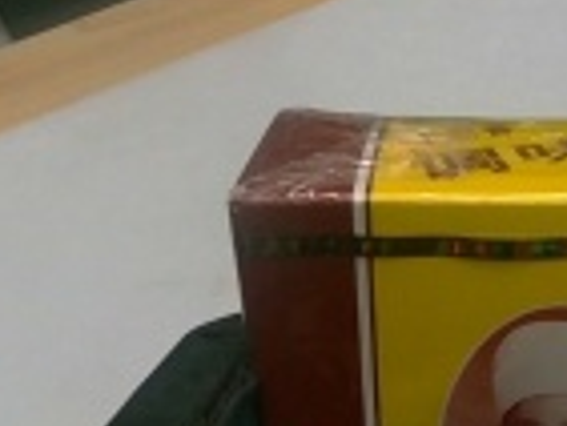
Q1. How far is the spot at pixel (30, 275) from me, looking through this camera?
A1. ~12.0in.

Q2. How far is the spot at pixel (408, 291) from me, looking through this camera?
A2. ~3.1in.

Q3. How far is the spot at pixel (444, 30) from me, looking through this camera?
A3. ~14.5in.

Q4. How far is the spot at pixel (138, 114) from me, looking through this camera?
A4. ~14.1in.

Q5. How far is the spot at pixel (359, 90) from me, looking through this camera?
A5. ~13.7in.

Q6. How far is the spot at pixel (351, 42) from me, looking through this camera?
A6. ~14.6in.

